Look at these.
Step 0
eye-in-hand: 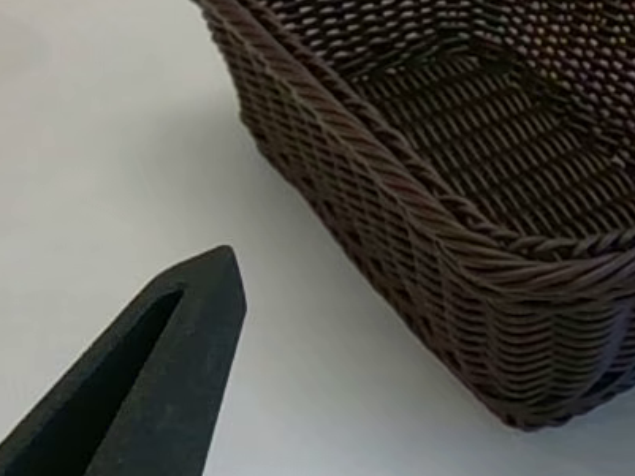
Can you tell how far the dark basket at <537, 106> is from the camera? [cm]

49.4

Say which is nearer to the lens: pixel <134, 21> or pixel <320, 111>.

pixel <320, 111>

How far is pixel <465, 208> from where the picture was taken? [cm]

29.9

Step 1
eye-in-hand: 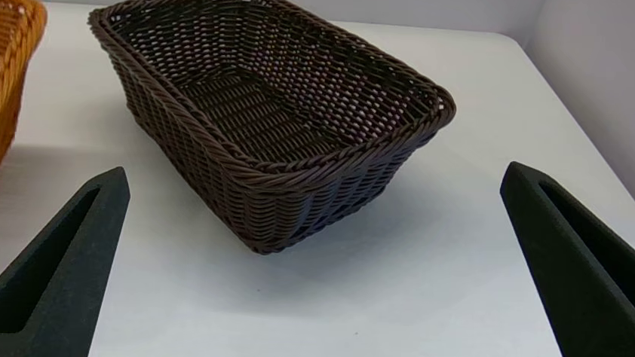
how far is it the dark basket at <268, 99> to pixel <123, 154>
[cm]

15.8

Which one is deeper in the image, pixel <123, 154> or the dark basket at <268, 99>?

dark basket at <268, 99>

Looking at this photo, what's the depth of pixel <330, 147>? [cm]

44.8

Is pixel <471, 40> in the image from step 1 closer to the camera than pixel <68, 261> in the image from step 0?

No

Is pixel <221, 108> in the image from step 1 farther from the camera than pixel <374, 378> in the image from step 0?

Yes

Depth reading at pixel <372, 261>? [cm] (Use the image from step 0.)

39.1

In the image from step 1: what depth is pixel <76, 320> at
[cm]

8.6

